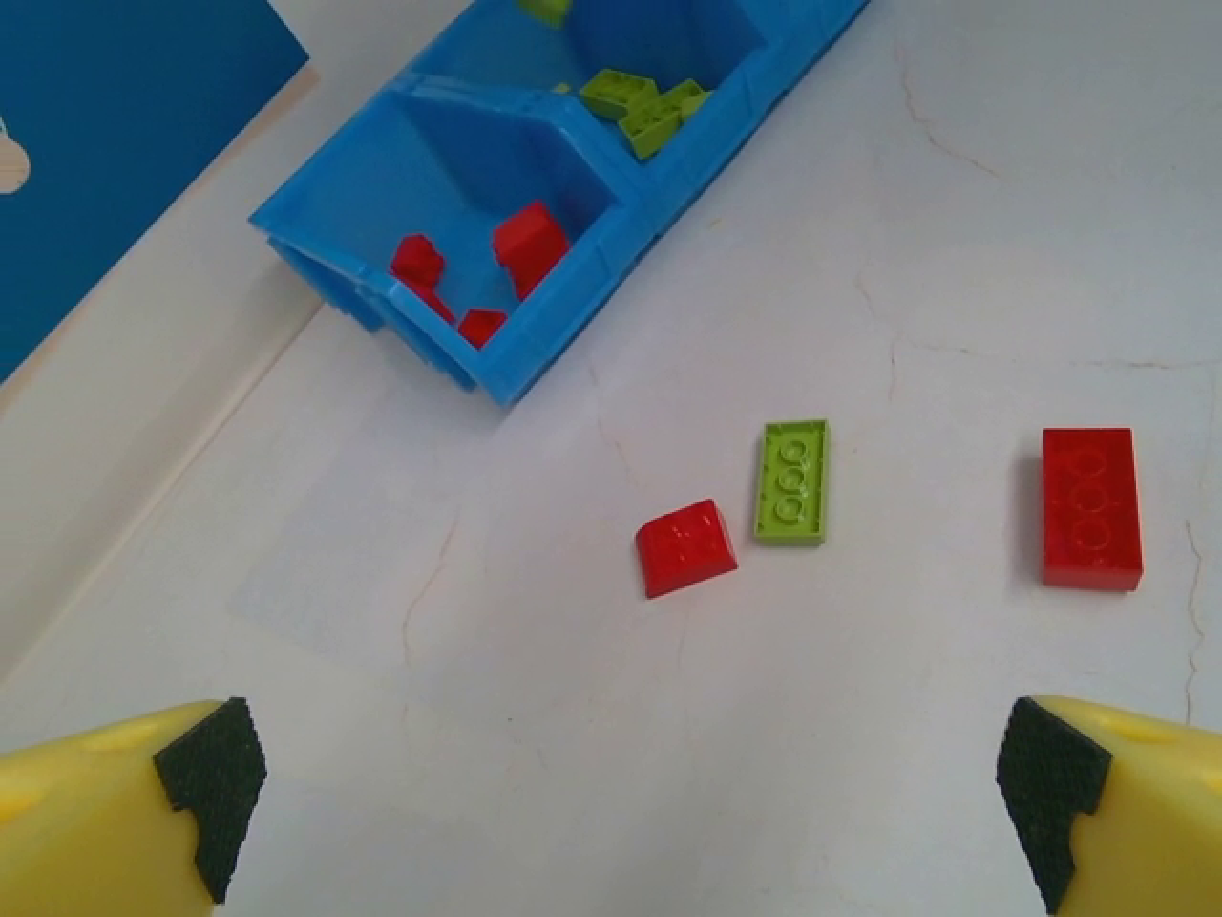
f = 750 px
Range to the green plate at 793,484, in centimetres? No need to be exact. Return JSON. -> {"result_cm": 36}
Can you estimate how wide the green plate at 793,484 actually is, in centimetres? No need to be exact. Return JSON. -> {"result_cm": 3}
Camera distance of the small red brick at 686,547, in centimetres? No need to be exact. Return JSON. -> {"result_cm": 36}
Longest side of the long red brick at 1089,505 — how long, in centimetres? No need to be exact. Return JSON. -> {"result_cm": 7}
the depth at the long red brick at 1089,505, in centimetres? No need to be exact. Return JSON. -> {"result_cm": 29}
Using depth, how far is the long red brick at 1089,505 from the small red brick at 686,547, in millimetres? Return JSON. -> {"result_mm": 168}
